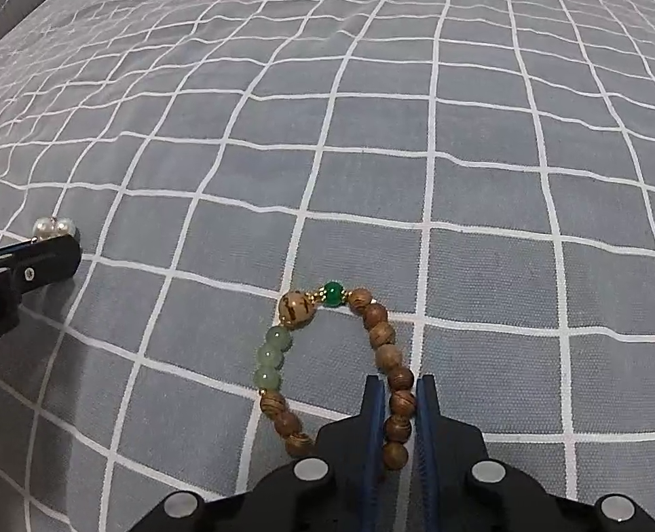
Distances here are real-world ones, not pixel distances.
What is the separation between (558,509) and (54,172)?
28.0 cm

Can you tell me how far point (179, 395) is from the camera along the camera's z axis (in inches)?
5.16

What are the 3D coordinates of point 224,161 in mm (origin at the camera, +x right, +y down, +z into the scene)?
(-49, -48, 187)

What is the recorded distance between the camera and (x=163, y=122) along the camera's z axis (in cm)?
21.2

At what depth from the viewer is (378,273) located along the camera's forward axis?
0.475ft

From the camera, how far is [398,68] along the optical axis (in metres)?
0.205

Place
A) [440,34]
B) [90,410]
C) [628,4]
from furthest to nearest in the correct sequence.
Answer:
[628,4]
[440,34]
[90,410]

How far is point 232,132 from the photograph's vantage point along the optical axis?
0.197m

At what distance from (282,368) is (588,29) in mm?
316

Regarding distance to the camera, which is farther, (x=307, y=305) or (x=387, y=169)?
(x=387, y=169)

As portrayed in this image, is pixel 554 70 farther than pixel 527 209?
Yes

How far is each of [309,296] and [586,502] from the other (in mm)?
111

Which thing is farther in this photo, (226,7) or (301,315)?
(226,7)

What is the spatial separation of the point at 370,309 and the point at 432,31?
7.71 inches

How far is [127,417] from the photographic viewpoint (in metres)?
0.128

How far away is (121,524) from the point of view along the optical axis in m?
0.108

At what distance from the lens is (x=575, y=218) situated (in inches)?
5.57

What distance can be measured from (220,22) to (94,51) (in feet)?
0.457

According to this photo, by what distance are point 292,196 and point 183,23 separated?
24.6 cm

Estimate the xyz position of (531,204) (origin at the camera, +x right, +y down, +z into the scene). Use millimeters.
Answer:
(78, -25, 148)

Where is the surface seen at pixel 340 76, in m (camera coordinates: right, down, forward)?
(0.004, -0.101, 0.209)

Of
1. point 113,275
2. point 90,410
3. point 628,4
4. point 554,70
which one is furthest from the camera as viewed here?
point 628,4

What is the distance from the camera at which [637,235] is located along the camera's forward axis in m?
0.134
